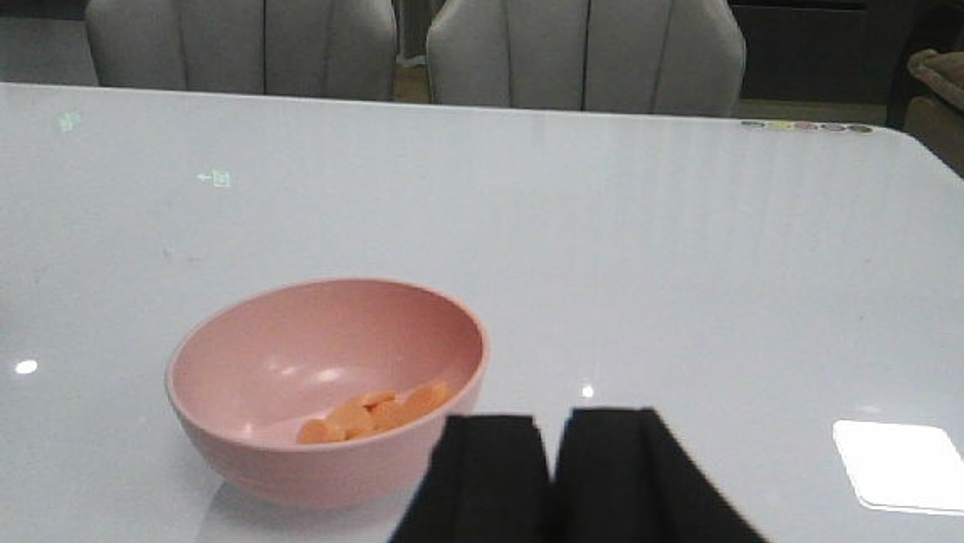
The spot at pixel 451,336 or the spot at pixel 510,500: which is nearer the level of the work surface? The spot at pixel 451,336
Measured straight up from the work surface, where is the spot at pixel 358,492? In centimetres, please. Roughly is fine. 3 centimeters
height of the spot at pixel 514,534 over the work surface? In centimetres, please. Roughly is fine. 19 centimeters
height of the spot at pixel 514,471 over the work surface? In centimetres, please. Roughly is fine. 19 centimeters
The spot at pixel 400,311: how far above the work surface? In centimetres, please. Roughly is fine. 4 centimeters
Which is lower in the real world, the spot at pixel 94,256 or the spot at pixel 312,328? The spot at pixel 94,256
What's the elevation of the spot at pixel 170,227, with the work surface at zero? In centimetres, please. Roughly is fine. 0 centimeters
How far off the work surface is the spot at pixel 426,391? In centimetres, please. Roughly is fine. 2 centimeters
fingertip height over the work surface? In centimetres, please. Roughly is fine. 18 centimeters
